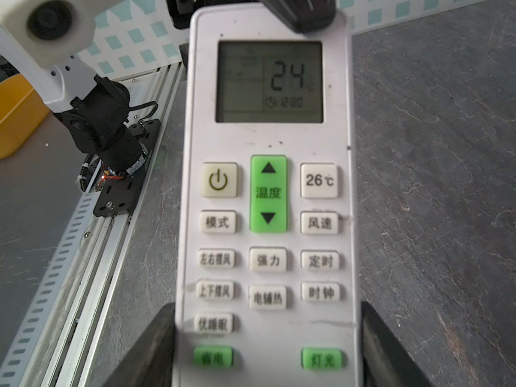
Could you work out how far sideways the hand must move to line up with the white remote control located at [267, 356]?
right: 0.001 m
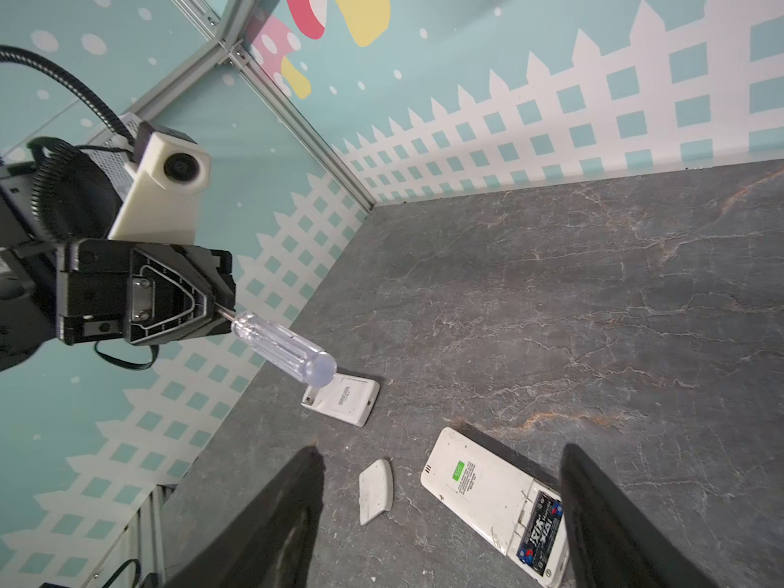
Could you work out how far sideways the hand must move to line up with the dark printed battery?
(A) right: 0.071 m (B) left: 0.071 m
(A)
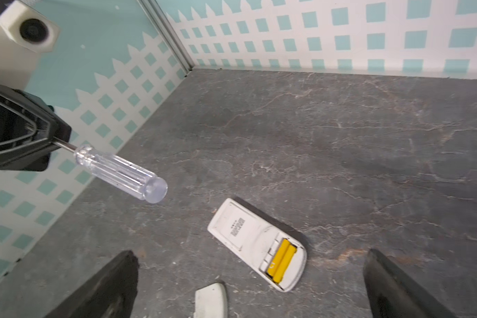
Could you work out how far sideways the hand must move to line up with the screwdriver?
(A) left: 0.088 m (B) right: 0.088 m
(A)
